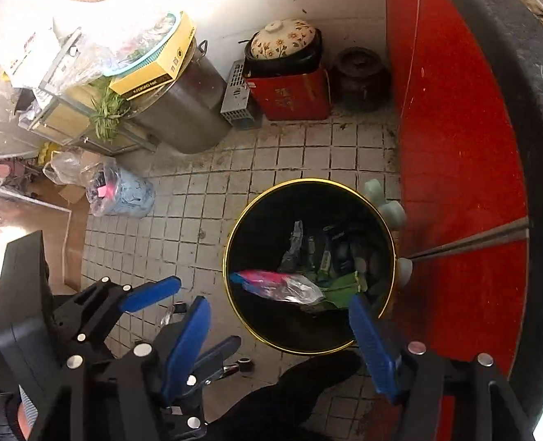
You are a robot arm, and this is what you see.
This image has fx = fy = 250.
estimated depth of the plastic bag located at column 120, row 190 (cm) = 90.8
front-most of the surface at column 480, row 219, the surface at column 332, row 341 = surface at column 480, row 219
